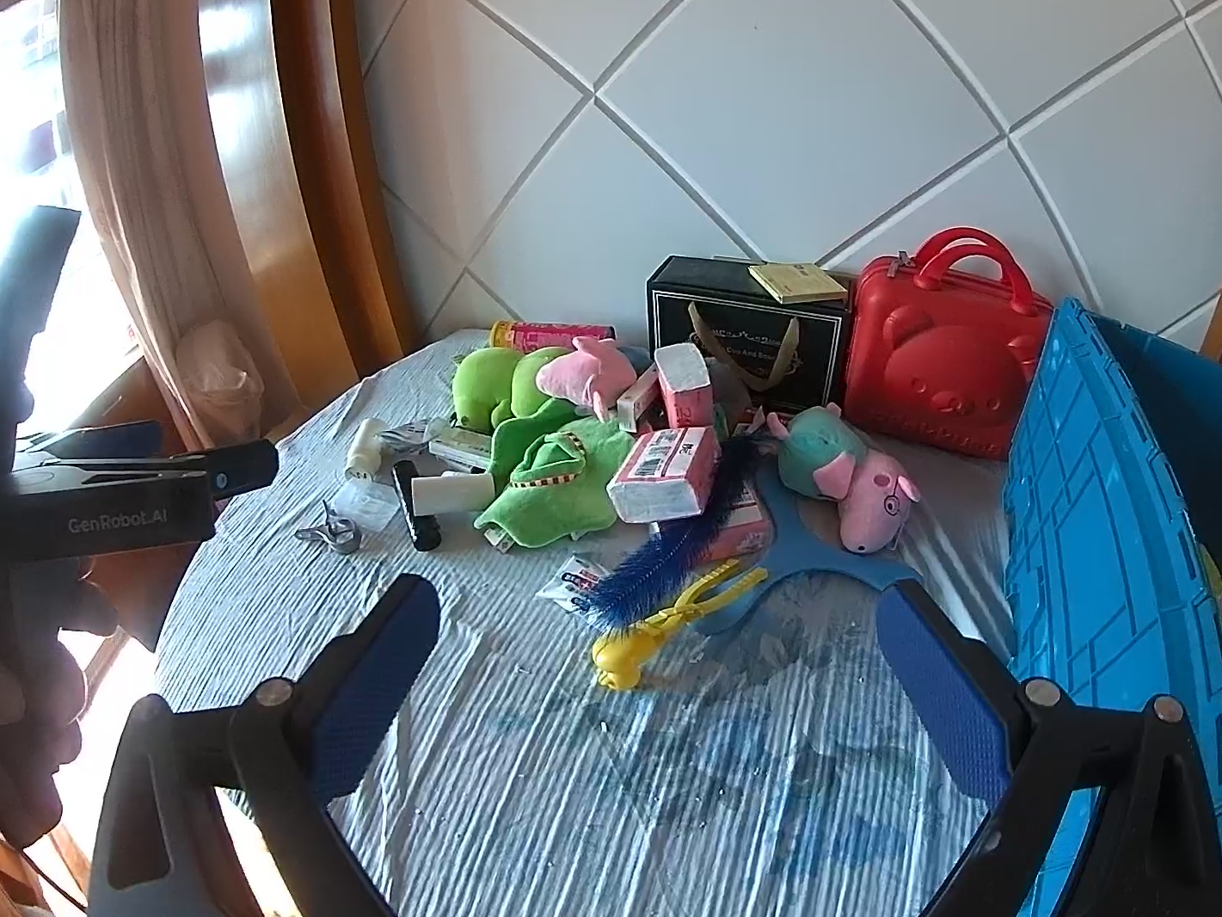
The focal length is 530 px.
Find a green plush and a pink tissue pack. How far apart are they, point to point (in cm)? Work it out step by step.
Green plush: at (556, 488), depth ≈ 58.9 cm
Pink tissue pack: at (668, 475), depth ≈ 50.9 cm
Difference across the image ≈ 12.5 cm
Depth difference = 58.9 - 50.9 = 8.0 cm
Total distance = √(difference across the image² + depth difference²) = √(12.5² + 8.0²) = 14.8 cm
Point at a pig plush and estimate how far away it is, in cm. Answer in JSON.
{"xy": [853, 479], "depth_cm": 57.2}
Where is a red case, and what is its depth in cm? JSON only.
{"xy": [943, 372], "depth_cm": 58.9}
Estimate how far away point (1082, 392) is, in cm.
33.4
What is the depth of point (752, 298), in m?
0.677
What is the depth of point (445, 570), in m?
0.569
